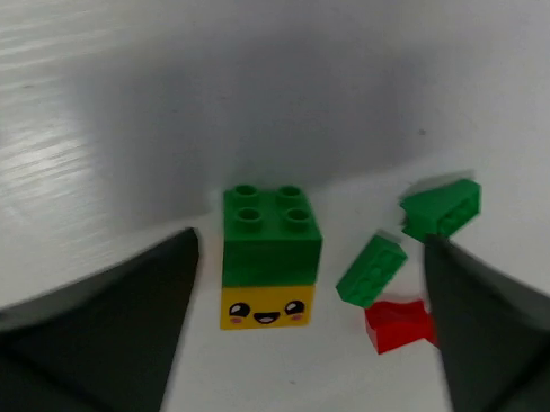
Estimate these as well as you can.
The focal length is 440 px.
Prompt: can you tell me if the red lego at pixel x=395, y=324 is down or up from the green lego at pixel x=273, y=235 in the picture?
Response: down

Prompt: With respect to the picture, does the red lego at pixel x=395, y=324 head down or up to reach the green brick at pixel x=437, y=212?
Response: up

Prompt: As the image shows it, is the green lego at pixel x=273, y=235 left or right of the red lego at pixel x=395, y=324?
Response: left

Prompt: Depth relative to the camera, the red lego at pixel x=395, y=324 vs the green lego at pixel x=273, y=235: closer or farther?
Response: farther

